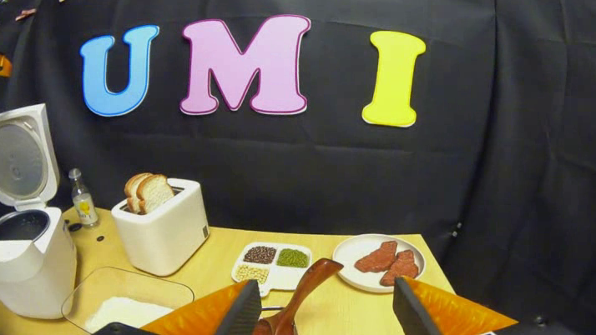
Need depth of the toaster at (163, 234) from the camera. Measure in centimeters. No need to be exact.
47

Need depth of the plate at (354, 252) from the camera. Measure in centimeters. No need to be exact.
58

Need depth of the surface at (429, 2) from the camera. Measure in centimeters. No need to be exact.
59

Need depth of the surface at (370, 9) from the camera. Measure in centimeters. No need to be exact.
61

Need depth of the surface at (528, 118) from the camera. Measure in centimeters. No need to be exact.
55

